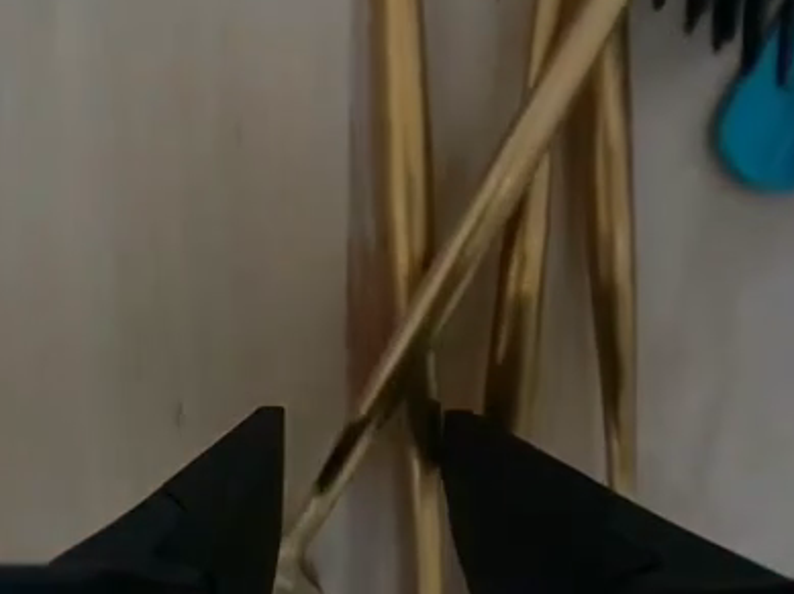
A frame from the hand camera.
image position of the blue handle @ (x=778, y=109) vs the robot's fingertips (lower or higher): higher
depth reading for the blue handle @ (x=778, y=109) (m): 0.11
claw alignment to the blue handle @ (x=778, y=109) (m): right 0.07 / up 0.05
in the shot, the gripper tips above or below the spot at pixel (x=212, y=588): above
